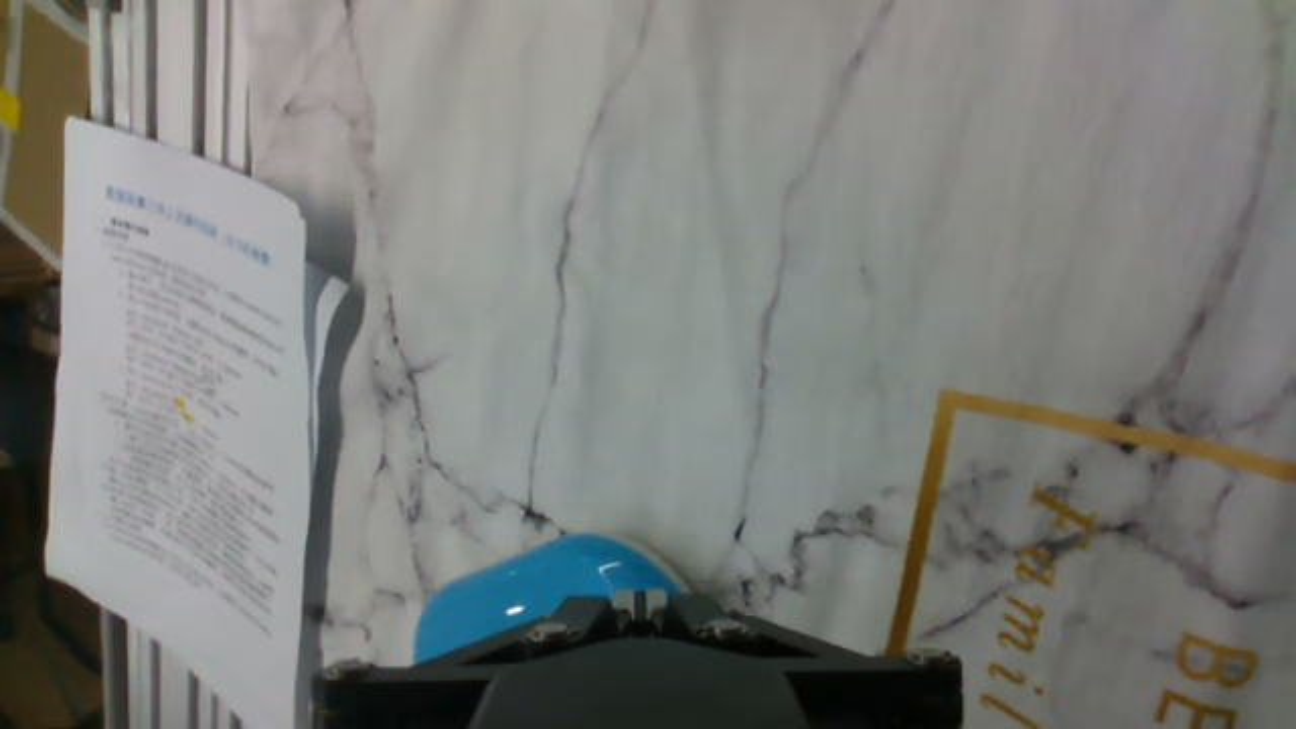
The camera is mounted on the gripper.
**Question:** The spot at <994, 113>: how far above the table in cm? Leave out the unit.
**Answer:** 0.0

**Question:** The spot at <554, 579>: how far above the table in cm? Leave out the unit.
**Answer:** 2.3

